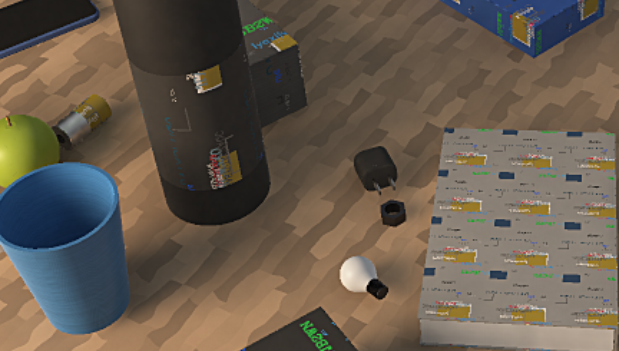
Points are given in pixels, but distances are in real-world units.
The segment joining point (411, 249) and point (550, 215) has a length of 11 cm.
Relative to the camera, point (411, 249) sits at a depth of 95 cm.
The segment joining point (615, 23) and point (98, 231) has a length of 54 cm.
